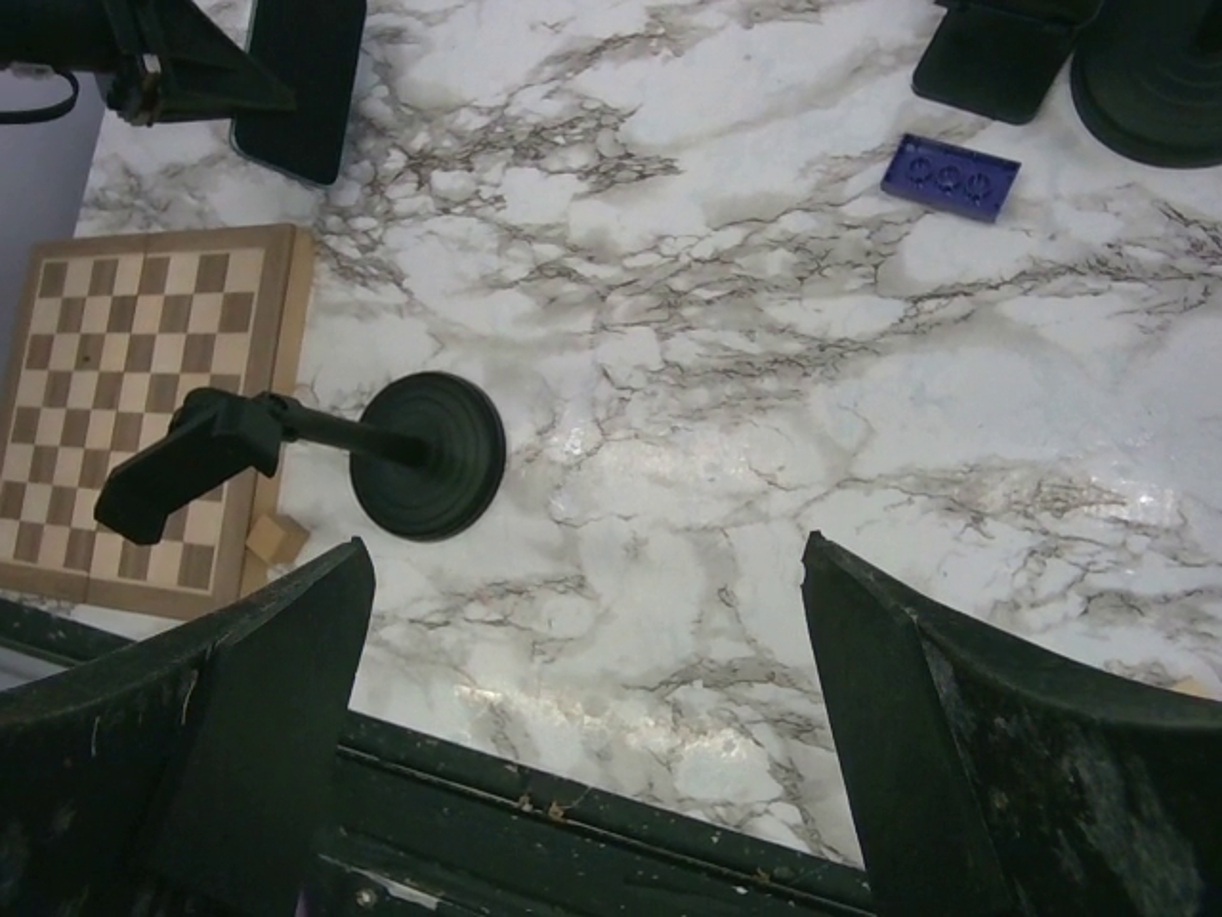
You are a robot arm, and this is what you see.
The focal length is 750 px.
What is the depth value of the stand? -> around 485mm
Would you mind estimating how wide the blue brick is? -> around 36mm
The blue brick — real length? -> around 64mm
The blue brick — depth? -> around 408mm
